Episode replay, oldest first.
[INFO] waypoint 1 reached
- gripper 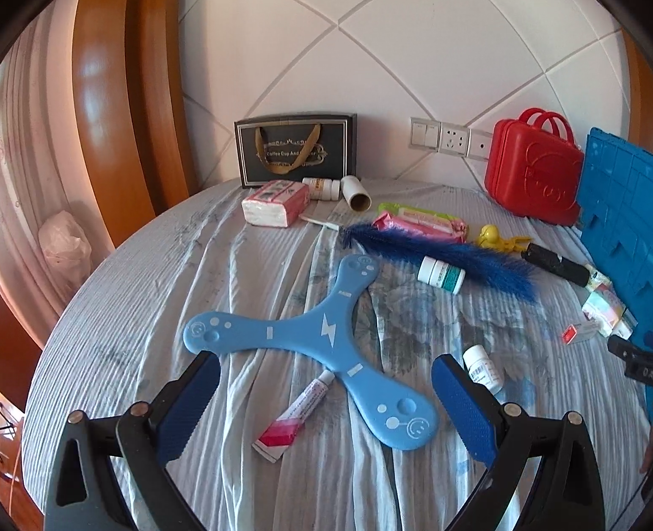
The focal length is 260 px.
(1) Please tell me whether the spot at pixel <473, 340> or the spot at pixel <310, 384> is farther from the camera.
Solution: the spot at pixel <473, 340>
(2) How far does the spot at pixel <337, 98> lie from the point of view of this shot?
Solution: 56.7 centimeters
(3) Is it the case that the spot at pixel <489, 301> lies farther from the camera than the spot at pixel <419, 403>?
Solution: yes
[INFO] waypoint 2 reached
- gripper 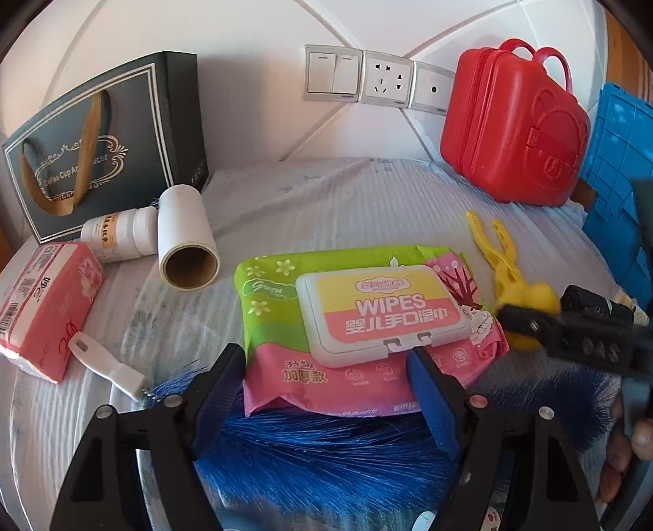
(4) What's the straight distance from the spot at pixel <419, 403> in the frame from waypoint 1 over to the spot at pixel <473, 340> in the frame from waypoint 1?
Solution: 11.4 centimeters
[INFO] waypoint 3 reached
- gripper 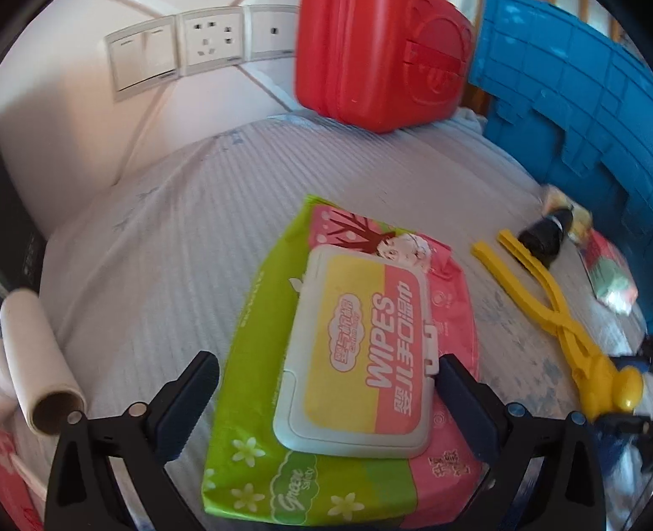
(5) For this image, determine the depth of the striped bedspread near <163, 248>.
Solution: 16.1 centimeters
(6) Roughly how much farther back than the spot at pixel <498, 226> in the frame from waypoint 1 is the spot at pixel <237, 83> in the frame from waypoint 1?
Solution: 8.2 centimeters
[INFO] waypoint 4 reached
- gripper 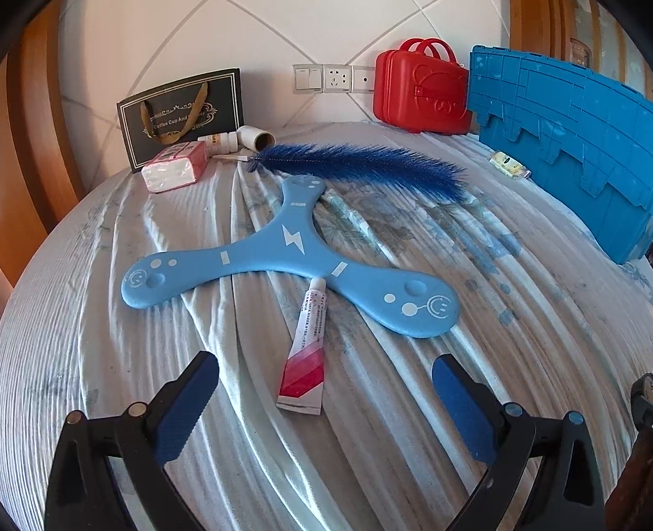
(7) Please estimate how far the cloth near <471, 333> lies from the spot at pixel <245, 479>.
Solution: 17.3 centimeters
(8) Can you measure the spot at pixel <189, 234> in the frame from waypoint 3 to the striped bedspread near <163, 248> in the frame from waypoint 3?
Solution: 2.2 centimeters
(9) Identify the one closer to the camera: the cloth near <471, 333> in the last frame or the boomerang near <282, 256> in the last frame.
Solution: the cloth
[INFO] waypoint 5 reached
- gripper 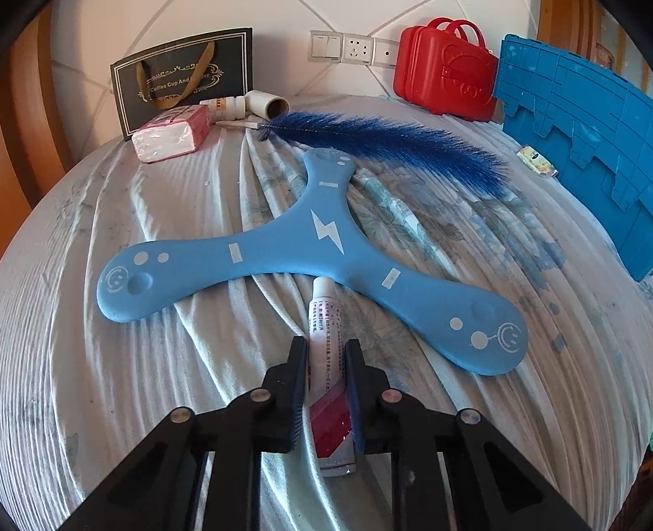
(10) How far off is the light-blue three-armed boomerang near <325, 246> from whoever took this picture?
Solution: 16.1 centimeters
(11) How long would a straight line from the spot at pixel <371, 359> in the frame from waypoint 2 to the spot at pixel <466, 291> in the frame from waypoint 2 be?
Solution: 8.9 centimeters
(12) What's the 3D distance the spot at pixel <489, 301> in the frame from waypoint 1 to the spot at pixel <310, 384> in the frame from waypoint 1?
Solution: 25.3 centimeters
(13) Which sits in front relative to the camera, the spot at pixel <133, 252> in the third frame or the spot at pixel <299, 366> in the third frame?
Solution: the spot at pixel <299, 366> in the third frame
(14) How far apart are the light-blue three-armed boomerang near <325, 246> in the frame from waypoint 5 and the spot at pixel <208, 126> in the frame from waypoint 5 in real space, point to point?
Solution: 32.0 centimeters
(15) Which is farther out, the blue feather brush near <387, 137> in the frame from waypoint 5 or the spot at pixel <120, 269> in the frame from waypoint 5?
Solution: the blue feather brush near <387, 137> in the frame from waypoint 5
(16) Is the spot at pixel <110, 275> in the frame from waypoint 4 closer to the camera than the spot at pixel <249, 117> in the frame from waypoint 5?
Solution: yes
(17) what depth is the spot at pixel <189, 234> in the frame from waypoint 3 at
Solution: 17.2 centimeters
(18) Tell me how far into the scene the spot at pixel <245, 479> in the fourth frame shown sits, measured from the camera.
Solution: 9.4 centimeters
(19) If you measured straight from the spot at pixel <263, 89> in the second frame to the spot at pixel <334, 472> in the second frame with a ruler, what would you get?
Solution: 39.4 centimeters
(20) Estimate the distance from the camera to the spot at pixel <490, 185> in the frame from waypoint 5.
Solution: 26.2 centimeters
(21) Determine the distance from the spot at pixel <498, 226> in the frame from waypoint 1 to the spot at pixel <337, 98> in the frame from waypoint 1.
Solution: 49.2 centimeters
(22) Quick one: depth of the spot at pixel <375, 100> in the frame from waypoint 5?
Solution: 55.1 centimeters
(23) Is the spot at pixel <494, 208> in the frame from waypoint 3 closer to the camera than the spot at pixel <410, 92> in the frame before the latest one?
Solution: yes
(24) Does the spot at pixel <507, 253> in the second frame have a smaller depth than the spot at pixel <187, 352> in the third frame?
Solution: no
